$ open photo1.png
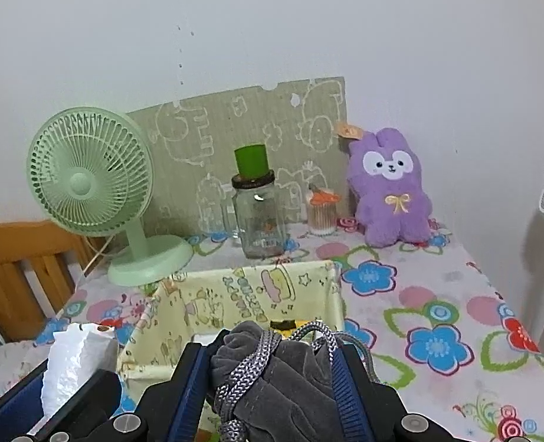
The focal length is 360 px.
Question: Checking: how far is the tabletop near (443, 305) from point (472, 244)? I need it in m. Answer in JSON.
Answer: {"value_m": 0.412}

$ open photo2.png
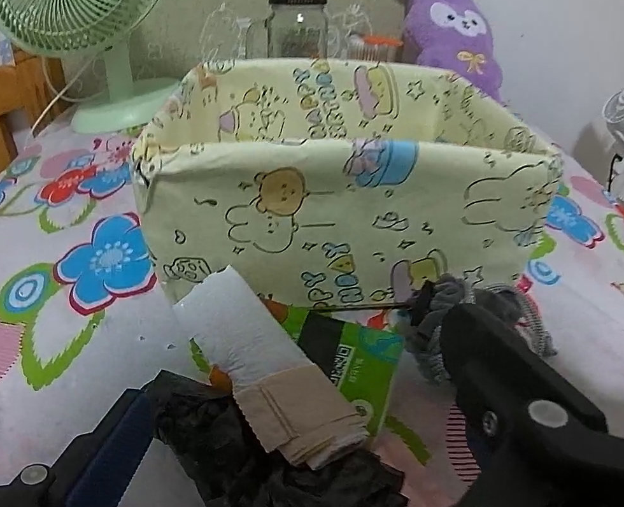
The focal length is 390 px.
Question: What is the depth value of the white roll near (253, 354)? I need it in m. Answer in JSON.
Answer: {"value_m": 0.140}

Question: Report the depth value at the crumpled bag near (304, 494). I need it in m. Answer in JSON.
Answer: {"value_m": 0.101}

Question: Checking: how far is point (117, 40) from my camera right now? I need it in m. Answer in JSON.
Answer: {"value_m": 0.351}

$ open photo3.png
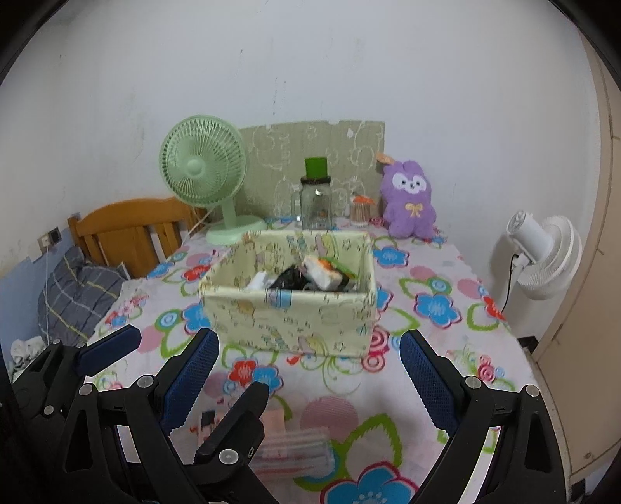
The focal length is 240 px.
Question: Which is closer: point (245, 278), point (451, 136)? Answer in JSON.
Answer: {"value": "point (245, 278)"}

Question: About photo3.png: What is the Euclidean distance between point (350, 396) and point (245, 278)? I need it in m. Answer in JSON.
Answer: {"value_m": 0.229}

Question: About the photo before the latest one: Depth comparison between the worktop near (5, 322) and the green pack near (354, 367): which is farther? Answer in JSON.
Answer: {"value": "worktop"}

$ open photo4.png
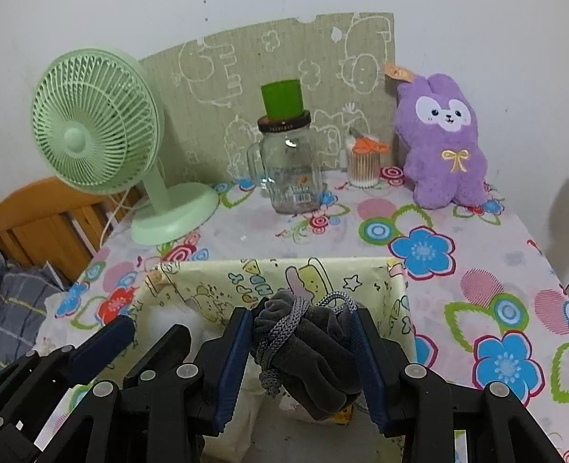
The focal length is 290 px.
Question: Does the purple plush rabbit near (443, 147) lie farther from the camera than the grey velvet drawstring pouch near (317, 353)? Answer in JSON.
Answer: {"value": true}

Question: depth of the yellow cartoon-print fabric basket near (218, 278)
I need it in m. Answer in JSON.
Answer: {"value_m": 0.216}

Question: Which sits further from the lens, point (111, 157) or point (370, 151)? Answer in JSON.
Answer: {"value": "point (370, 151)"}

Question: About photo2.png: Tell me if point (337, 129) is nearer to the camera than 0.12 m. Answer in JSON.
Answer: {"value": false}

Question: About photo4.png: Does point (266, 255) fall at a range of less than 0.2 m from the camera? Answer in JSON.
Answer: {"value": false}

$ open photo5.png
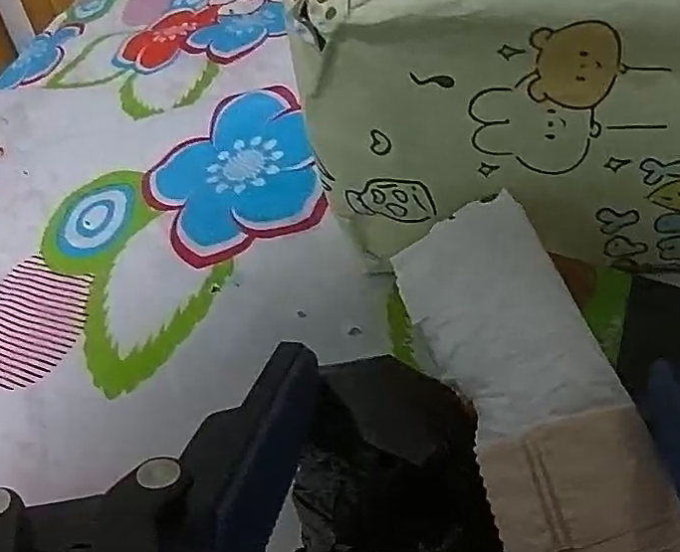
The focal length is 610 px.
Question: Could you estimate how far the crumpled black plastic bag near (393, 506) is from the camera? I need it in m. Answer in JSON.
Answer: {"value_m": 0.105}

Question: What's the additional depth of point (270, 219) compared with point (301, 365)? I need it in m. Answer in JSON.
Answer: {"value_m": 0.109}

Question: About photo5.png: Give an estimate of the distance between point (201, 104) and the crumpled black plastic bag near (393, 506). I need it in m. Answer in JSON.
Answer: {"value_m": 0.220}

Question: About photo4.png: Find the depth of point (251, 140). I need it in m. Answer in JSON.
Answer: {"value_m": 0.513}

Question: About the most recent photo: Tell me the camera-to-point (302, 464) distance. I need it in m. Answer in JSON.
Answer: {"value_m": 0.113}

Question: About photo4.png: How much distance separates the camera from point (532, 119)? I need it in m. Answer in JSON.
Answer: {"value_m": 0.385}

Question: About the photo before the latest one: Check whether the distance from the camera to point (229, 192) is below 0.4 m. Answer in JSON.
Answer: {"value": false}

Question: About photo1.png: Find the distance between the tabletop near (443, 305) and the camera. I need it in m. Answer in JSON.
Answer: {"value_m": 0.430}

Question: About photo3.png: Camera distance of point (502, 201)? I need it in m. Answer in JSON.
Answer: {"value_m": 0.581}

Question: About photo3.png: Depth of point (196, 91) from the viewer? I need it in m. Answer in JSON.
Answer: {"value_m": 0.527}

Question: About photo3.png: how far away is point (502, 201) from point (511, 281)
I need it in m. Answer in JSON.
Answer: {"value_m": 0.265}

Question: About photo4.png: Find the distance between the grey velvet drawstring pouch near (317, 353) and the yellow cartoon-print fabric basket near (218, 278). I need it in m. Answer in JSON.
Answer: {"value_m": 0.122}

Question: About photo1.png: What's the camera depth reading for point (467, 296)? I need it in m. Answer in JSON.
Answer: {"value_m": 0.438}

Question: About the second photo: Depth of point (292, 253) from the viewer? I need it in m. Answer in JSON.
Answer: {"value_m": 0.177}

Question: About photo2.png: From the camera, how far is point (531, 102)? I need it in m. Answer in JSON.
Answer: {"value_m": 0.647}

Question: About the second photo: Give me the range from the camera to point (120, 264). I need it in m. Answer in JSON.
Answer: {"value_m": 0.236}

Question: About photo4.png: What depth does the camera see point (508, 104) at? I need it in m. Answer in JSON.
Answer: {"value_m": 0.385}

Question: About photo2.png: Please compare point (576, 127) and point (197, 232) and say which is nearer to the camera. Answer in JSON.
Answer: {"value": "point (197, 232)"}

